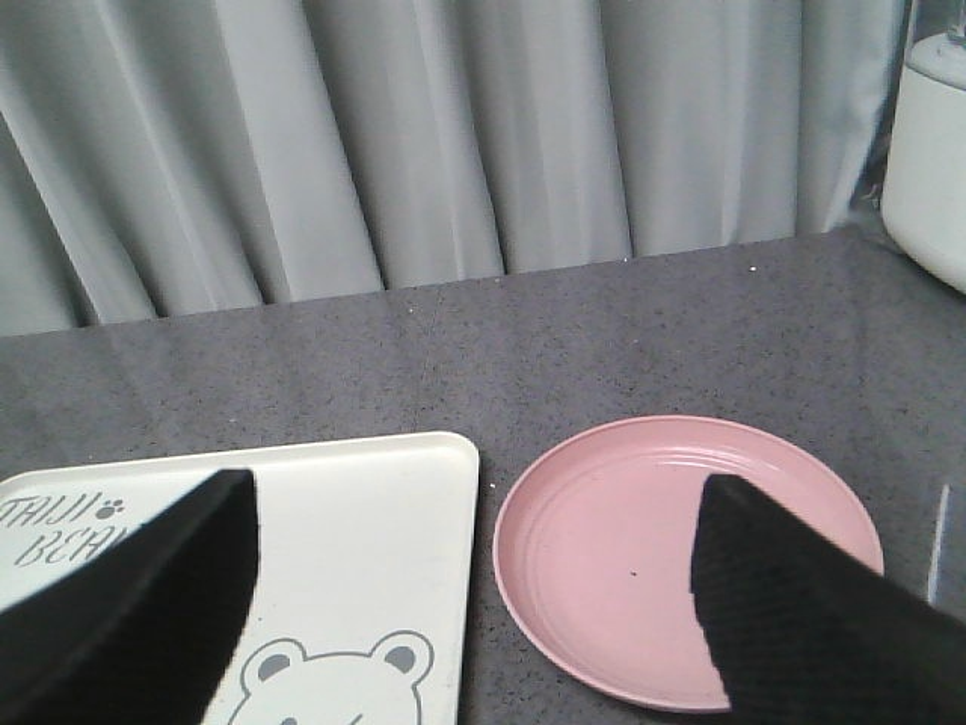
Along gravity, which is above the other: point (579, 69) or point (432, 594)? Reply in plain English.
It's point (579, 69).

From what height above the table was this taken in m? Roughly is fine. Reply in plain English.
The camera is at 0.34 meters.

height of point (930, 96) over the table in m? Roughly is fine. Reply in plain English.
Its height is 0.16 meters.

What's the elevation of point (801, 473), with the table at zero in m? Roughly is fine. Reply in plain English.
It's 0.02 meters up.

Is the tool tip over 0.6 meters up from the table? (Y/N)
N.

